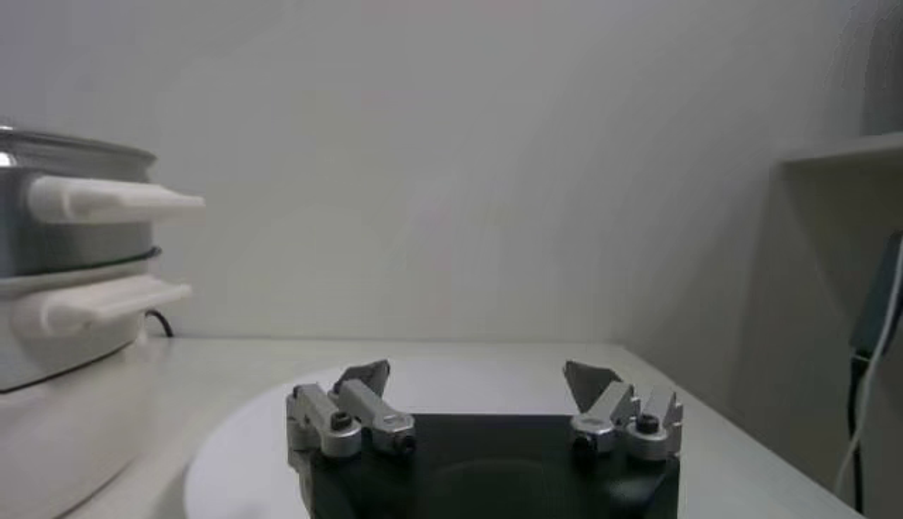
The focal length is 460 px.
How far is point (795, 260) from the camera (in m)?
0.68
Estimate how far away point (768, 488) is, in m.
0.33
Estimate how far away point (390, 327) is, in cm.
64.4
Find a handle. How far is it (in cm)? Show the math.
Location: (67, 200)
Edges: (113, 222), (117, 181)
Span in the image = √((117 - 113)² + (222 - 181)²) = 41 px
Actual span ≈ 2.2 cm
Distance = focal length · actual span / span in the image = 460 · 2.2 / 41 = 24.7 cm
